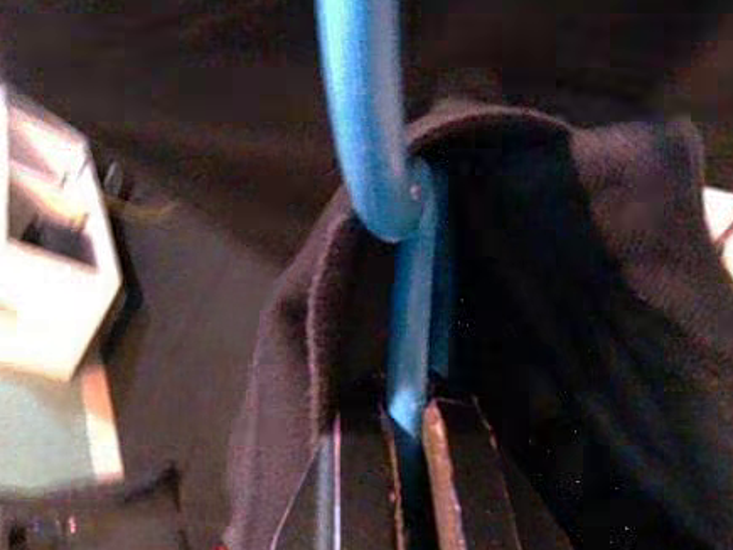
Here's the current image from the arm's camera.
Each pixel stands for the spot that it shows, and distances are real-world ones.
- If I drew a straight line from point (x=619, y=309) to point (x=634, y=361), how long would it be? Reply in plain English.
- ~0.3 inches
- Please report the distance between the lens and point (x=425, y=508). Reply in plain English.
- The depth is 3.3 inches.
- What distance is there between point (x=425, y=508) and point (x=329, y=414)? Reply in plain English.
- Just about 0.7 inches.
